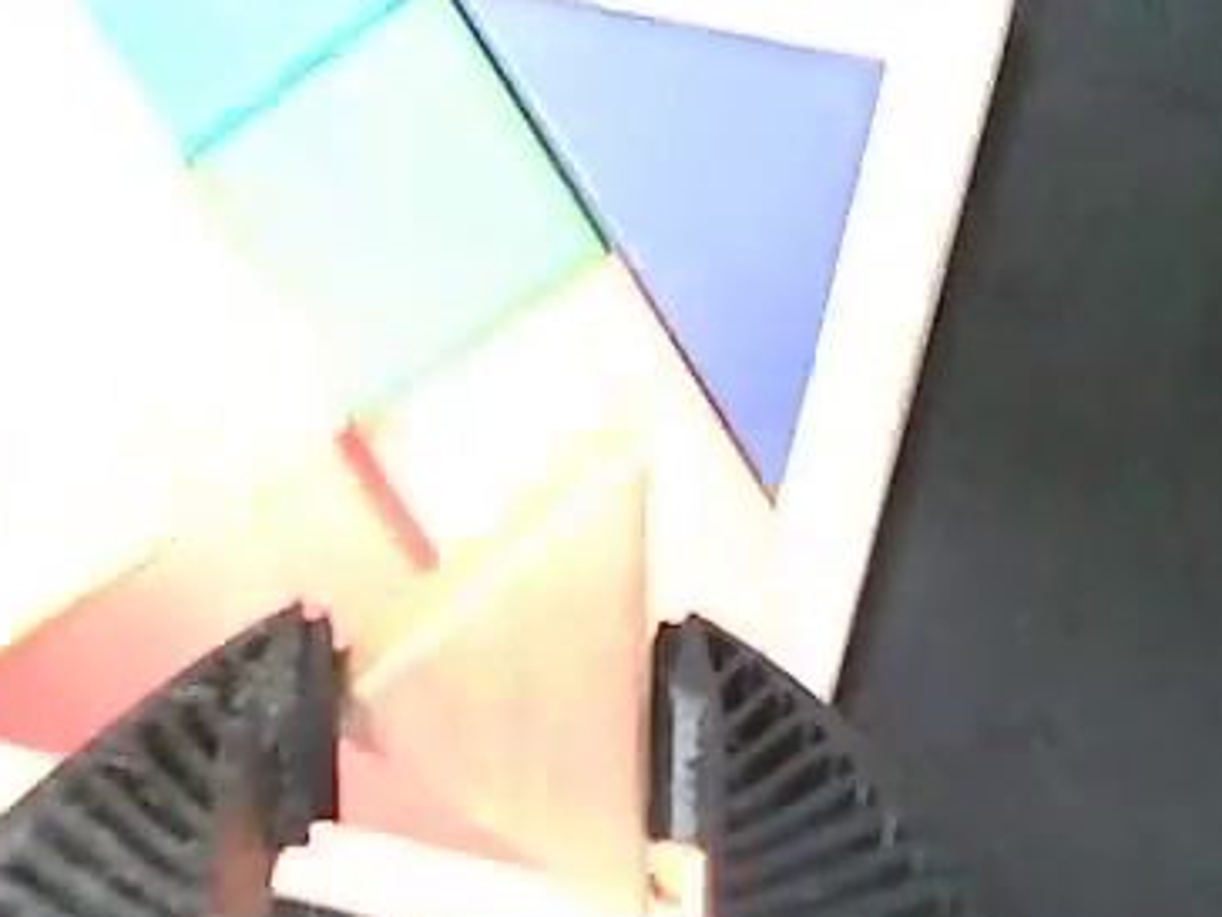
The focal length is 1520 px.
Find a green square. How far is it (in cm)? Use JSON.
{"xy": [394, 196], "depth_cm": 17.8}
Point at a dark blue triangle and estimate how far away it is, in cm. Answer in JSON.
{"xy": [706, 146], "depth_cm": 16.9}
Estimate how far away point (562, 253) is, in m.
0.174
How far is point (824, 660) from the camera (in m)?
0.181
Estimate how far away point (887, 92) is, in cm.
16.4
